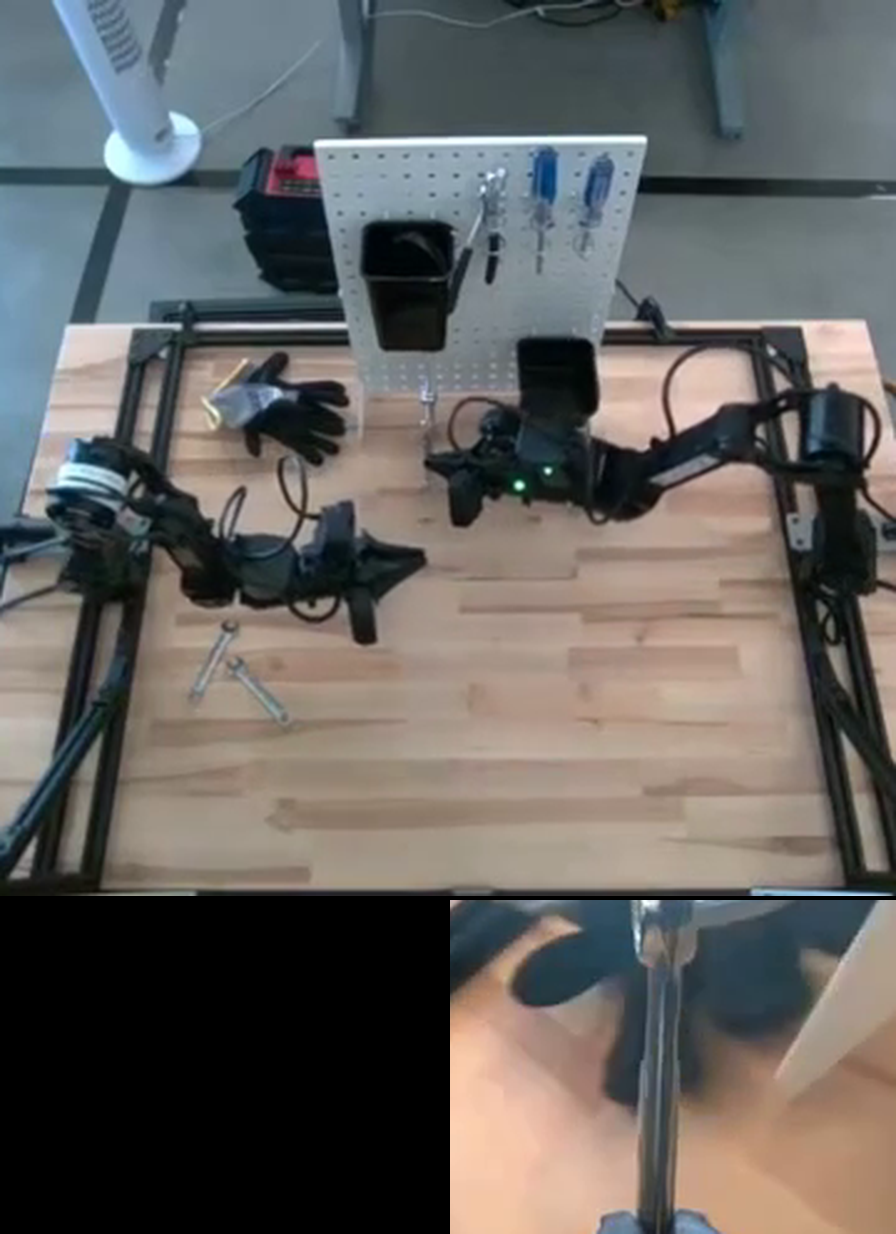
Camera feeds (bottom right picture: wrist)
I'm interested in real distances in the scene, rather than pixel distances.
<question>how far between point (x=450, y=935) and point (x=704, y=956)</question>
<answer>Estimated: 238 millimeters.</answer>
<question>the depth at the slim wrench at (x=660, y=1012)?</question>
<answer>That's 103 millimeters.</answer>
<question>i need the depth for point (x=769, y=1233)</question>
<answer>Approximately 216 millimeters.</answer>
<question>point (x=683, y=1225) vs point (x=690, y=1175), which is further away</question>
<answer>Point (x=690, y=1175) lies farther out.</answer>
<question>What depth does the camera see point (x=450, y=935) at?</question>
<answer>I'd say 479 millimeters.</answer>
<question>How far into the scene is point (x=546, y=1119), counting from the camera?</question>
<answer>Close to 313 millimeters.</answer>
